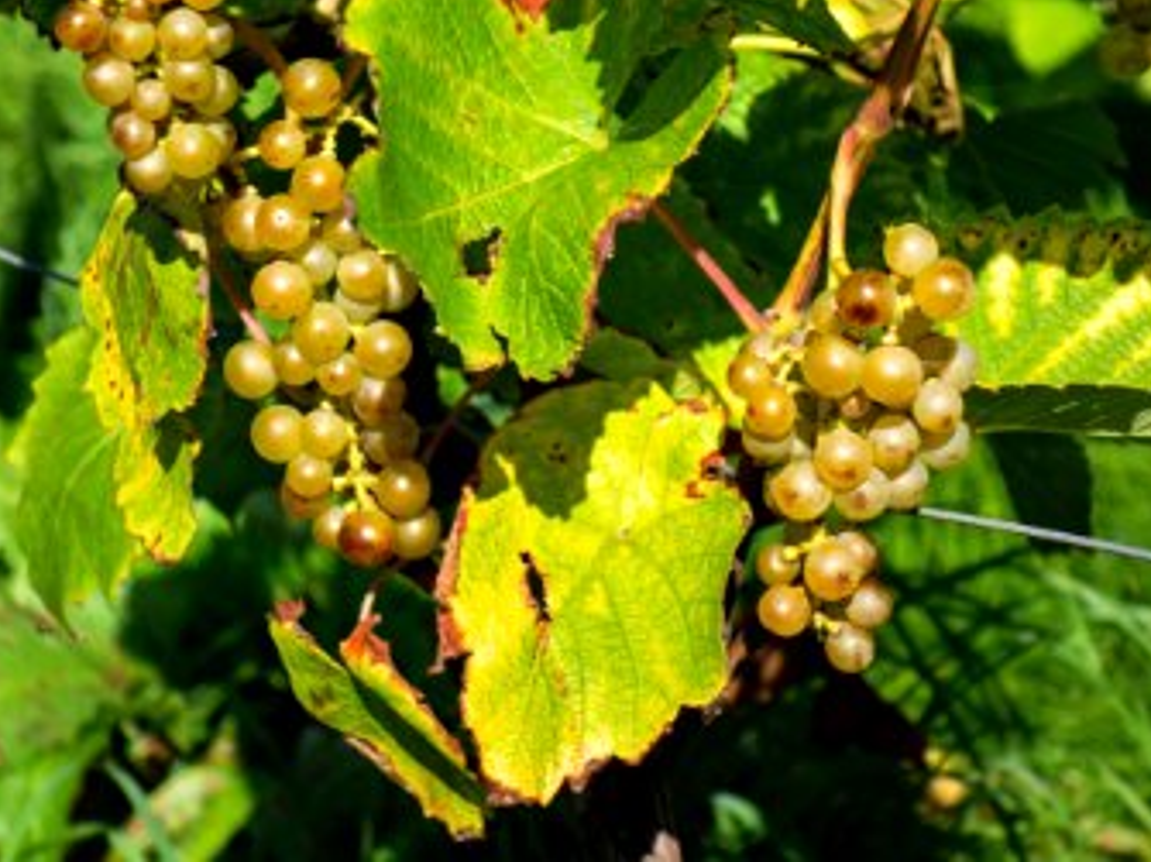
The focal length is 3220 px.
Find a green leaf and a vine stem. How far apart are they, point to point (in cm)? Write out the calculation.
Green leaf: at (510, 152), depth ≈ 72.4 cm
Vine stem: at (709, 269), depth ≈ 74.7 cm
Gap across the image ≈ 5.3 cm
Depth gap = 74.7 − 72.4 = 2.3 cm
Total distance = √(gap across the image² + depth gap²) = √(5.3² + 2.3²) = 5.8 cm
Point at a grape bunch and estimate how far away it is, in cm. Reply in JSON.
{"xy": [262, 228], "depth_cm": 74.3}
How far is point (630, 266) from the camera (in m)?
0.834
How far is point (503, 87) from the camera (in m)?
0.728
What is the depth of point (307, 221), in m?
0.742
